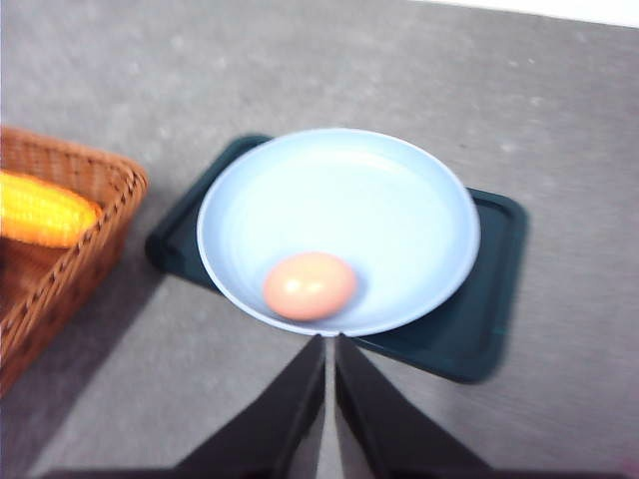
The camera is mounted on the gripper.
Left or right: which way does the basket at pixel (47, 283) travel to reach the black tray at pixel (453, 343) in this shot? Right.
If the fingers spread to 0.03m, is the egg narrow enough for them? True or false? False.
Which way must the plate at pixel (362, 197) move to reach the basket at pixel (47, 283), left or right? Left.
